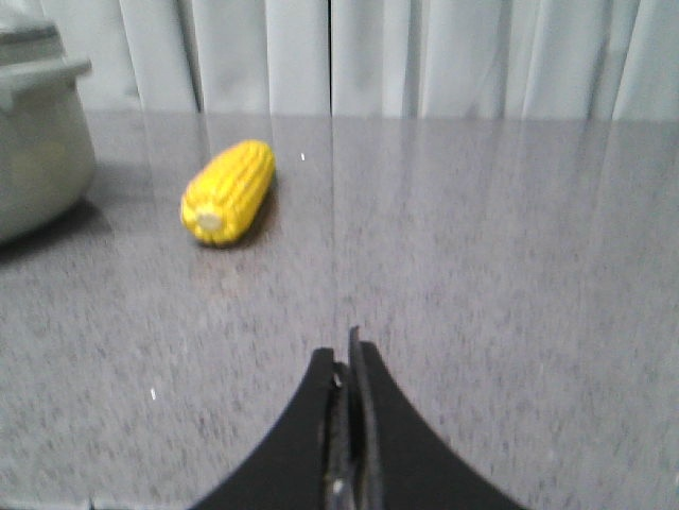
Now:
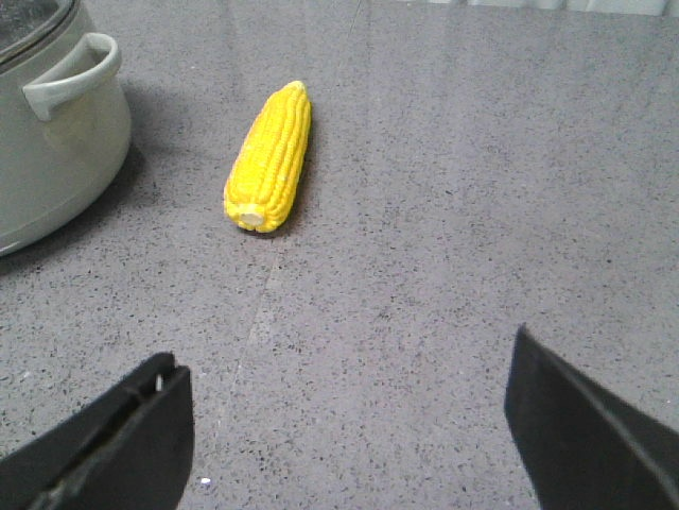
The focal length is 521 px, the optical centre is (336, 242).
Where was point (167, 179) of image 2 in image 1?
[124, 215]
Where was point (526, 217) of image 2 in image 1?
[488, 231]
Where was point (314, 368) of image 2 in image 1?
[270, 344]
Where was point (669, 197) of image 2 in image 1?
[624, 215]
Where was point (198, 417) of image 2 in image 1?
[131, 388]
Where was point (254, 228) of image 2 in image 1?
[211, 237]
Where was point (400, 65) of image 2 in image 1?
[359, 147]
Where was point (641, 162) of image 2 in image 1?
[591, 195]
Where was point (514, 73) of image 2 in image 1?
[462, 150]
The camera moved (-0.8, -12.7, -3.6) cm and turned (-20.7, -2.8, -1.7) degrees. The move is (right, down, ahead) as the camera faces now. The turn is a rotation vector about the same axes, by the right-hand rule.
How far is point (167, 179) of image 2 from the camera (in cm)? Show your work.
Match in image 1: (124, 215)
Lens distortion: small
Without the rotation = (124, 215) rotated by (20.7, 2.8, 1.7) degrees = (139, 10)
Parallax in y = 10 - 179 = -169 px
Pixels from centre = 10 - 242 = -232 px
Depth = (focal length * move down - pixels from centre * move ahead) / parallax = (521 * (-12.7) - (-232) * (-3.6)) / (-169) = (-6616.7 - 835.2) / (-169) = -7451.9 / (-169) = 44.1 cm
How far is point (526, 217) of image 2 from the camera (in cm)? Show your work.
Match in image 1: (488, 231)
Lens distortion: small
Without the rotation = (488, 231) rotated by (20.7, 2.8, 1.7) degrees = (532, 36)
Parallax in y = 36 - 217 = -181 px
Pixels from centre = 36 - 242 = -206 px
Depth = (focal length * move down - pixels from centre * move ahead) / parallax = (521 * (-12.7) - (-206) * (-3.6)) / (-181) = (-6616.7 - 741.6) / (-181) = -7358.3 / (-181) = 40.7 cm
